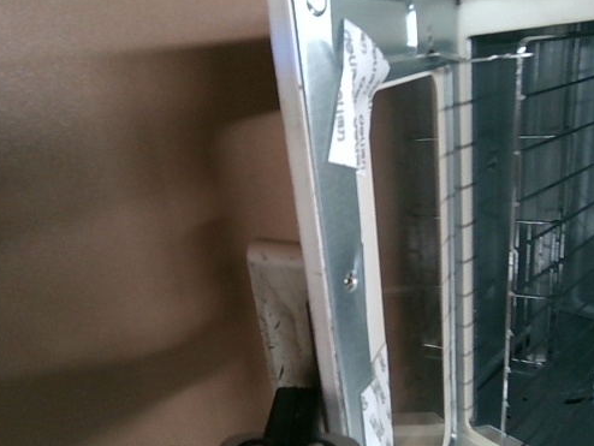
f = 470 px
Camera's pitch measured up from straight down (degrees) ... 39°
